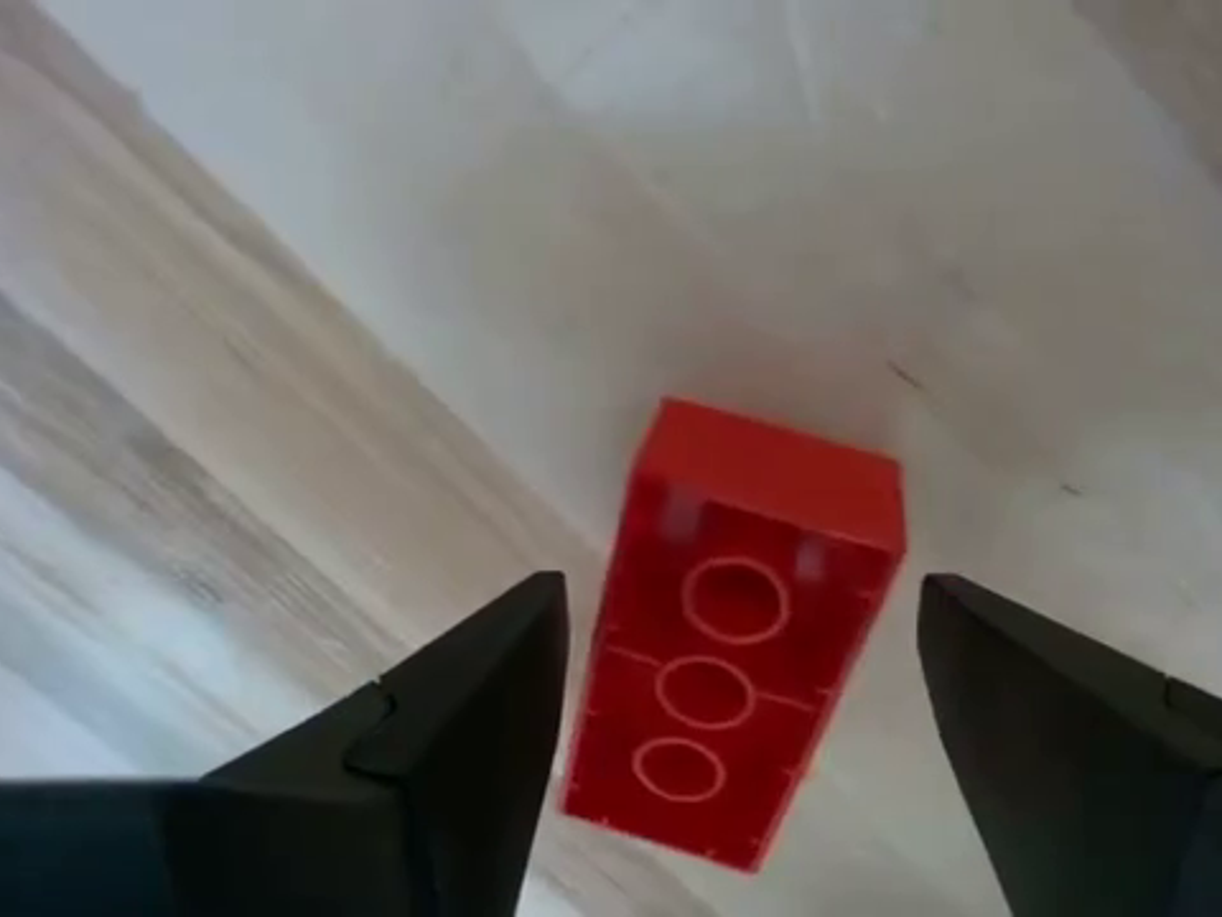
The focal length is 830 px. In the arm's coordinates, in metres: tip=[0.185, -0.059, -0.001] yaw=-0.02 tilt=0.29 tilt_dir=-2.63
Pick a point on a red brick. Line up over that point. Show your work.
Red brick: at (731, 635)
Where the gripper would land: (753, 610)
Offset right in the image ≈ 0.000 m
Offset up in the image ≈ 0.008 m (as if seen from straight overhead; perspective puts the point's pixel below the landing spot)
Image right, in the arm's axes = (cos(yaw), sin(yaw)) = (cos(-0.02), sin(-0.02)) = (1.000, -0.020)
Image up, in the arm's axes = (-sin(yaw), cos(yaw)) = (0.020, 1.000)
Move = offset right * image right + offset up * image up = 0.000 * (1.000, -0.020) + 0.008 * (0.020, 1.000) = (0.000, 0.008) m
Target = tip + move = (0.185, -0.059) + (0.000, 0.008) = (0.185, -0.051) m
Distance to move = sqrt(0.000^2 + 0.008^2) = 0.008 m
Lined up before moving (within 0.02 m)? 0.008 < 0.02, so yes
